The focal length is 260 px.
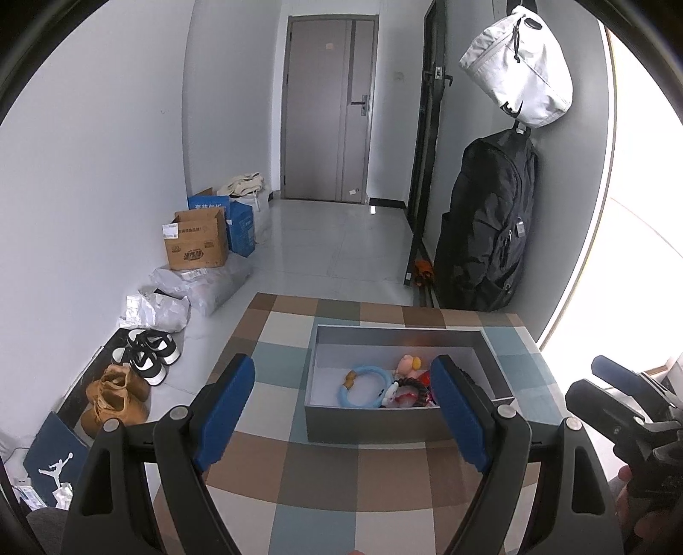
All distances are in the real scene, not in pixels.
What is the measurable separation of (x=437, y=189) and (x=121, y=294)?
1.521m

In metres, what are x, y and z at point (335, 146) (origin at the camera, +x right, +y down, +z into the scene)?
(-0.052, -1.346, 2.188)

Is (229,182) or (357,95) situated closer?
(229,182)

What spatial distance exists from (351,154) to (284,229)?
1067 millimetres

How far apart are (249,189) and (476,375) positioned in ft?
4.590

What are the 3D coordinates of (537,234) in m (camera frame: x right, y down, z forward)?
(0.424, -0.123, 0.442)

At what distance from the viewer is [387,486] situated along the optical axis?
0.571 feet

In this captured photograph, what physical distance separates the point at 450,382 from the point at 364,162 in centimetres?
249.4

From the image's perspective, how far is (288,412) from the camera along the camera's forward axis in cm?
23.5

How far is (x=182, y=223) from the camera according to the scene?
909 millimetres

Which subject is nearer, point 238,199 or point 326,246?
point 238,199

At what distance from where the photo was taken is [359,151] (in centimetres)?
219.4

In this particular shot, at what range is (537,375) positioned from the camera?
0.889 feet

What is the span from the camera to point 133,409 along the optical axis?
0.507 meters

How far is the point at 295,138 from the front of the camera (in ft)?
7.117

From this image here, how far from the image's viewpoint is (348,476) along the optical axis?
7.16 inches

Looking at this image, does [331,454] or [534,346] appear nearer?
[331,454]

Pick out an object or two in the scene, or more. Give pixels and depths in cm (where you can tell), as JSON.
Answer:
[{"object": "jewelry", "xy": [384, 384]}, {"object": "gray box", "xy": [372, 421], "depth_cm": 18.5}]
